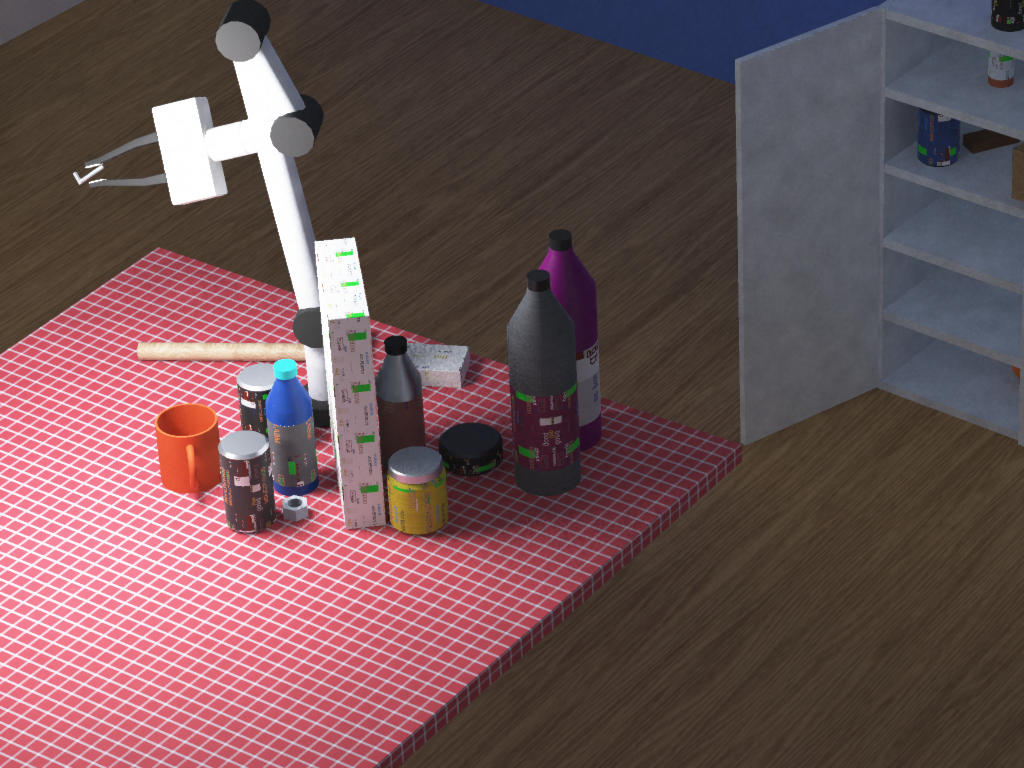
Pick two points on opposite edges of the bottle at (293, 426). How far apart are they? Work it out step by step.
True span ≈ 5.9 cm
Opposite edges: (268, 429), (313, 425)
Apparent span = √((313 − 268)² + (429 − 425)²) = 45 px
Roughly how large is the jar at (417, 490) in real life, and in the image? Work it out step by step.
True span ≈ 11.4 cm
Opposite edges: (414, 446), (420, 534)
Apparent span = √((420 − 414)² + (534 − 446)²) = 88 px
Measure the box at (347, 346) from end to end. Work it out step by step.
True span ≈ 37.5 cm
Opposite edges: (338, 239), (363, 527)
Apparent span = √((363 − 338)² + (527 − 239)²) = 289 px
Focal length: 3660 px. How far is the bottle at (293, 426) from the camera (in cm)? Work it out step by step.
Distance = focal length × true span / apparent span = 3660 × 5.9 / 45 = 479.9 cm
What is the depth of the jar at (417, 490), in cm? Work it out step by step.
Distance = focal length × true span / apparent span = 3660 × 11.4 / 88 = 474.1 cm
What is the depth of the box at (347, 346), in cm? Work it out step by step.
Distance = focal length × true span / apparent span = 3660 × 37.5 / 289 = 474.9 cm
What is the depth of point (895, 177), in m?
6.46
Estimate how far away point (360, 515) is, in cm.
474.2
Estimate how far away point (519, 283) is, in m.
7.04
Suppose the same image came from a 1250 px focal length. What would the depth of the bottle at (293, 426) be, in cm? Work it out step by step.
Distance = focal length × true span / apparent span = 1250 × 5.9 / 45 = 163.9 cm
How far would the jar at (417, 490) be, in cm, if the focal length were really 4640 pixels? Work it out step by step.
Distance = focal length × true span / apparent span = 4640 × 11.4 / 88 = 601.1 cm
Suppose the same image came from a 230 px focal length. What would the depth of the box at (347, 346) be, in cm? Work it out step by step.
Distance = focal length × true span / apparent span = 230 × 37.5 / 289 = 29.8 cm
